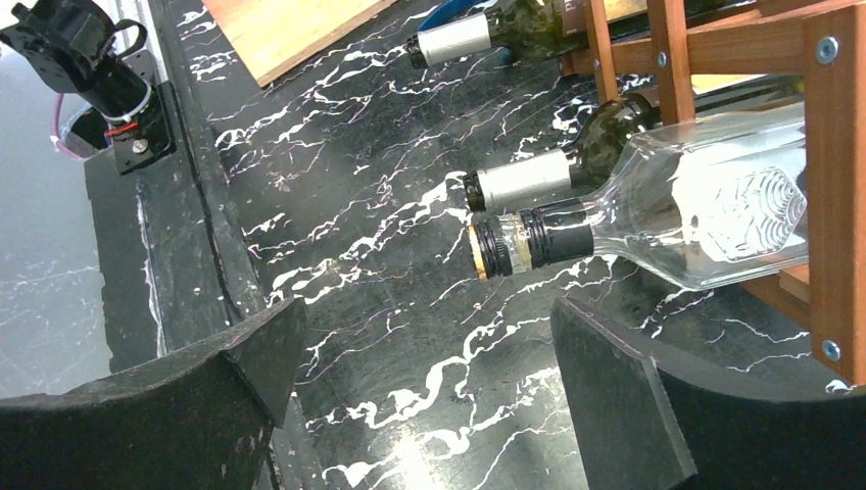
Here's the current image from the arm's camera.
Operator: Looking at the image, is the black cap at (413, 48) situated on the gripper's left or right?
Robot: left
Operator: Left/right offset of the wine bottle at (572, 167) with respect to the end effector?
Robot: 0.094m to the right
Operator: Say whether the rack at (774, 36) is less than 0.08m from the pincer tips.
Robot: no
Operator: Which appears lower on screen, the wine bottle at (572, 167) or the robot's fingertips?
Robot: the robot's fingertips
